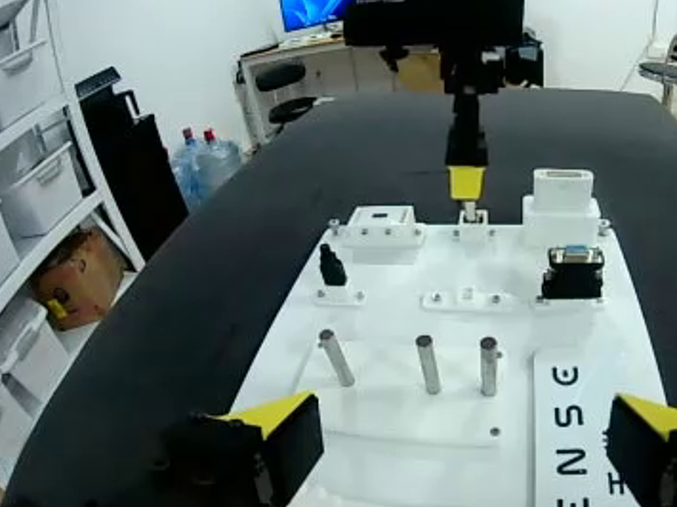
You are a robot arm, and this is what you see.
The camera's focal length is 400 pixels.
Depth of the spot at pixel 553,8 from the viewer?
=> approx. 2.13 meters
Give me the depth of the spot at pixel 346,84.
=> approx. 2.76 meters
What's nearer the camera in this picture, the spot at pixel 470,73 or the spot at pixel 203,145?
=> the spot at pixel 470,73
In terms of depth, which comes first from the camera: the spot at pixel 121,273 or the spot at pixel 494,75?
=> the spot at pixel 494,75
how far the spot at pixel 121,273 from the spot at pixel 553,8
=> approx. 3.03 meters
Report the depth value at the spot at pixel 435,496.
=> approx. 0.16 meters
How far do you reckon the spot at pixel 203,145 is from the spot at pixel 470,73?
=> approx. 2.01 meters
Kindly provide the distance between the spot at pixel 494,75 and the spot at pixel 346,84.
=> approx. 2.80 meters
